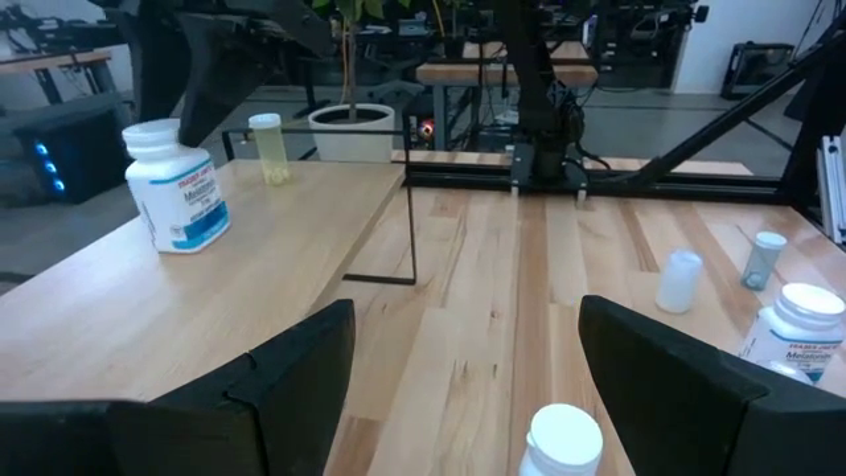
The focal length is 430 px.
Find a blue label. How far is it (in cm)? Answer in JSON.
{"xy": [201, 230], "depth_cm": 29.7}
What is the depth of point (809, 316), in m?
0.322
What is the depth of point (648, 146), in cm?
333.6
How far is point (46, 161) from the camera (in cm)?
266.1
